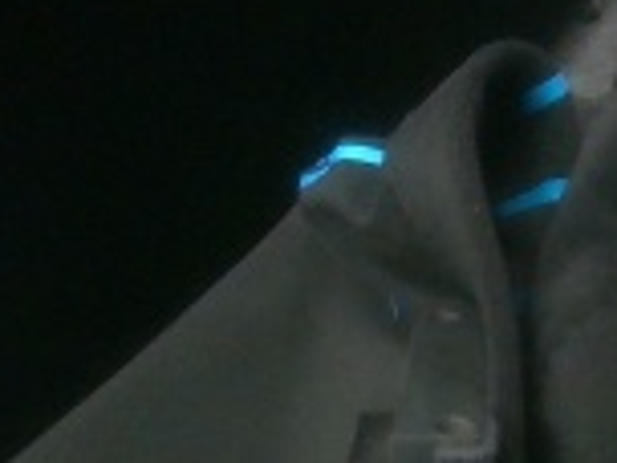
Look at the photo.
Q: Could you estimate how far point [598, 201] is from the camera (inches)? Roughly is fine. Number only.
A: 3
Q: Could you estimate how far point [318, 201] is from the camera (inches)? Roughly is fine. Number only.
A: 5
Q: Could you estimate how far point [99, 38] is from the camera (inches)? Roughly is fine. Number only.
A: 39
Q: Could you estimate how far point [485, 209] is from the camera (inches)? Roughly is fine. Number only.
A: 4
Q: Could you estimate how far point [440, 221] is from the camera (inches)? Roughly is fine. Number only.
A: 4
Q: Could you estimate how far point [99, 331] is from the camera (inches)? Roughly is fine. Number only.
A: 43
